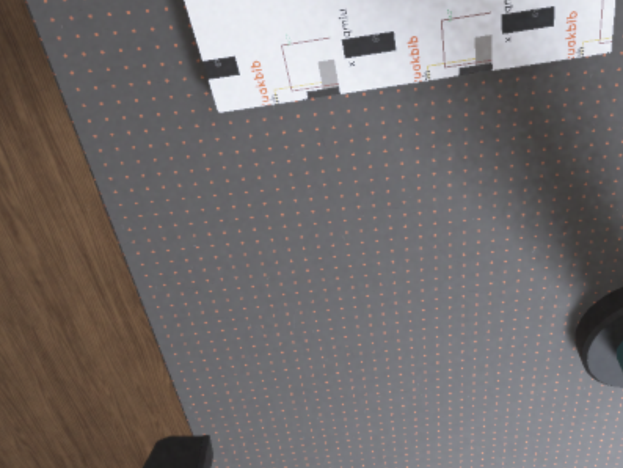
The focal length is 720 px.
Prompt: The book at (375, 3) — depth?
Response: 34.0 cm.

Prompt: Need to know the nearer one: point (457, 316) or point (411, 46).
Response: Point (411, 46).

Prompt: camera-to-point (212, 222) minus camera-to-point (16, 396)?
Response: -112.9 cm.

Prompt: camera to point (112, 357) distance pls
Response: 149.3 cm.

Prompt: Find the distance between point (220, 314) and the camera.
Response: 48.0 cm.

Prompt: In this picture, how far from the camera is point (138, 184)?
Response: 41.8 cm.

